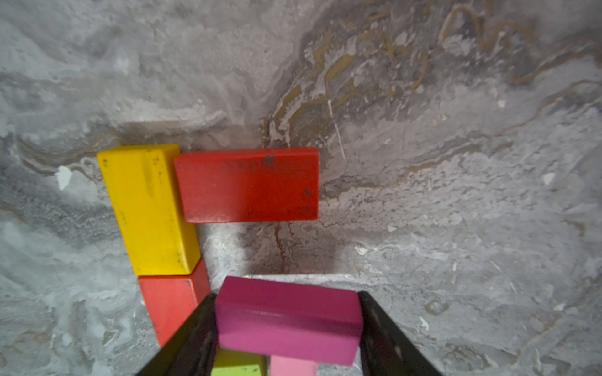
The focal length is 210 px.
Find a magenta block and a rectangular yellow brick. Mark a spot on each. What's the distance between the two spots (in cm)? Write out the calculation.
Magenta block: pixel (299, 321), depth: about 8.3 cm
Rectangular yellow brick: pixel (139, 170), depth: about 9.0 cm
Gap across the image: about 8.8 cm
Depth gap = 9.0 - 8.3 = 0.7 cm
Straight-line distance = sqrt(gap across the image^2 + depth gap^2) = sqrt(8.8^2 + 0.7^2) = 8.8 cm
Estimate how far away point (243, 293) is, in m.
0.089
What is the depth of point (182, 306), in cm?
11.2
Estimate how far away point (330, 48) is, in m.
0.088
